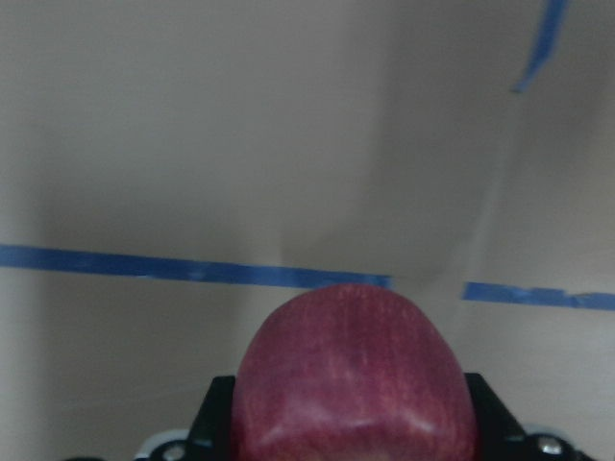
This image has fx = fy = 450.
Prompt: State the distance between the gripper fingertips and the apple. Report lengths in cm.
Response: 2.7cm

